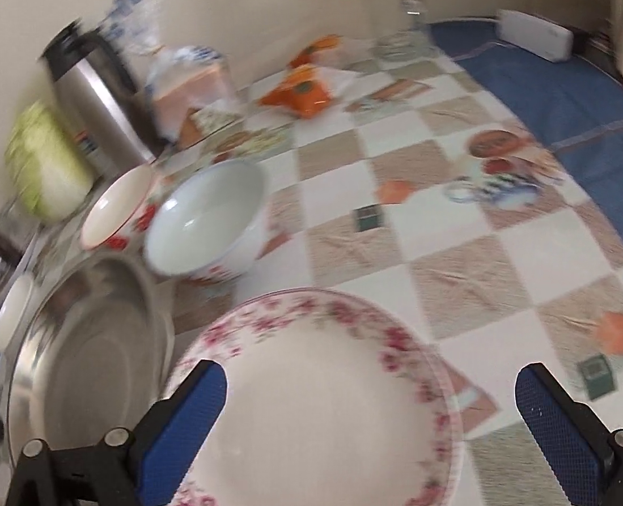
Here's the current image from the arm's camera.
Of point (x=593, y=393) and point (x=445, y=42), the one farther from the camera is point (x=445, y=42).
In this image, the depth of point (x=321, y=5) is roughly 18.6in.
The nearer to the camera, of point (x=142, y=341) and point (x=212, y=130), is point (x=142, y=341).
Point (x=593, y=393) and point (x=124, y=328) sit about 13.1in from each other.
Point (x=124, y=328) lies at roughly 10.1in from the camera.
